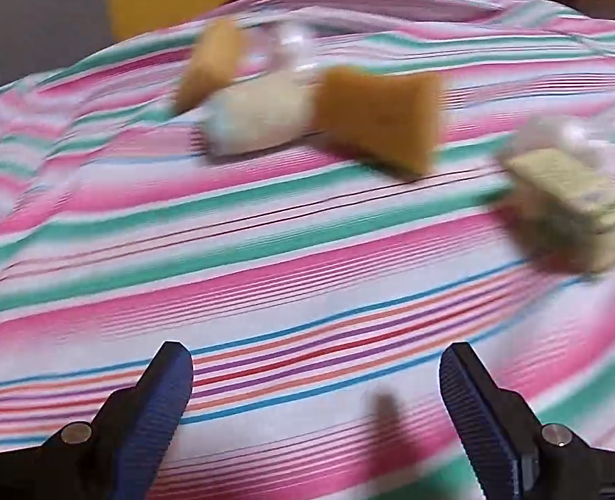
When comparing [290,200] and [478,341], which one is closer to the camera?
[478,341]

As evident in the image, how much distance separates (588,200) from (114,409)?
0.200m

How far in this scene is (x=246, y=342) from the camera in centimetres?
17.6

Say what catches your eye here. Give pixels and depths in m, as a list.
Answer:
- striped worktop (255, 275): 0.203 m
- tan sponge-like wedge (384, 122): 0.236 m
- pale green wrapped packet (568, 198): 0.172 m

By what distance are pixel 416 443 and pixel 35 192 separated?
291mm

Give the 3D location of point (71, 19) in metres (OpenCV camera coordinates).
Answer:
(-0.548, -0.524, 0.768)

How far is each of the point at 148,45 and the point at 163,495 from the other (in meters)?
0.422

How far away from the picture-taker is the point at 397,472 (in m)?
0.132

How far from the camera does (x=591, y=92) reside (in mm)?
319

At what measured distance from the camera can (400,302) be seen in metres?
0.185

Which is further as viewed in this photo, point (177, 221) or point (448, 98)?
point (448, 98)

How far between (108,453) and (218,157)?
0.231m

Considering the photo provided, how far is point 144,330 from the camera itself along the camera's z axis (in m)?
0.182

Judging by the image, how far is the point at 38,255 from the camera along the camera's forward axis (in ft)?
0.703

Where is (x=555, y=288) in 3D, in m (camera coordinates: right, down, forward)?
(0.117, 0.019, 0.177)

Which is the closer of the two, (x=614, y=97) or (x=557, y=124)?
(x=557, y=124)

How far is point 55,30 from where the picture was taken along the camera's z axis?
775mm

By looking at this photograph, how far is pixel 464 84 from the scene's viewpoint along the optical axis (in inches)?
12.97
